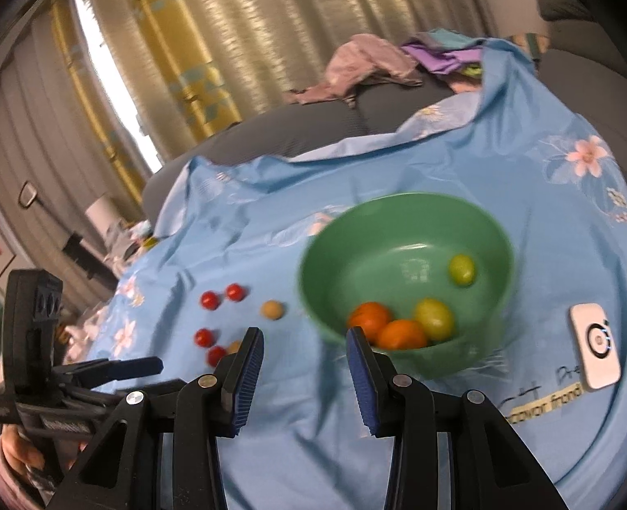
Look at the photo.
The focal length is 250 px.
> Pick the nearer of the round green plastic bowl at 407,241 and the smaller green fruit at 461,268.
the smaller green fruit
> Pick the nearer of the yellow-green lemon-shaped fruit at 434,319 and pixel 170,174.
the yellow-green lemon-shaped fruit at 434,319
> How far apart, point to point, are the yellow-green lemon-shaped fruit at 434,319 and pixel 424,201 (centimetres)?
14.2 cm
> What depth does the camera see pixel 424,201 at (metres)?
0.274 m
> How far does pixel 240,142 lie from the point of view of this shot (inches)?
25.2 in
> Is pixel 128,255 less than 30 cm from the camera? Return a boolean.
false
